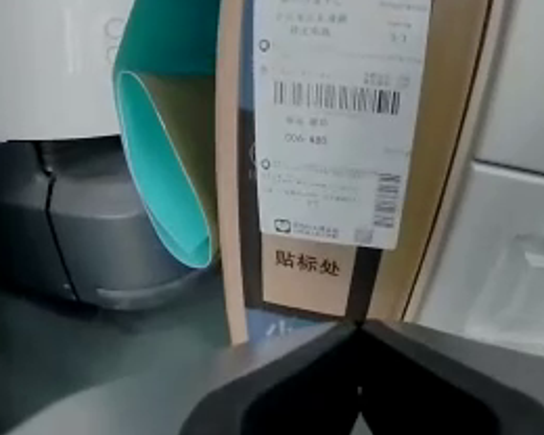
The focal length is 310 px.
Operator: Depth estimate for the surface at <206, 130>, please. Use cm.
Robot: 25.6 centimetres, roughly.
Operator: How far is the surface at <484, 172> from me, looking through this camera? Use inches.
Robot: 7.1 inches, roughly.
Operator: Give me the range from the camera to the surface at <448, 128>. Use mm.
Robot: Around 159 millimetres.
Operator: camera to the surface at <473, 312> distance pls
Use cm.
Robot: Around 24.7 centimetres.
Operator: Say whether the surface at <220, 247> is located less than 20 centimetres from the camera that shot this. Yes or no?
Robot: No.
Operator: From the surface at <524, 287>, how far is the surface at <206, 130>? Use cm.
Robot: 30.1 centimetres
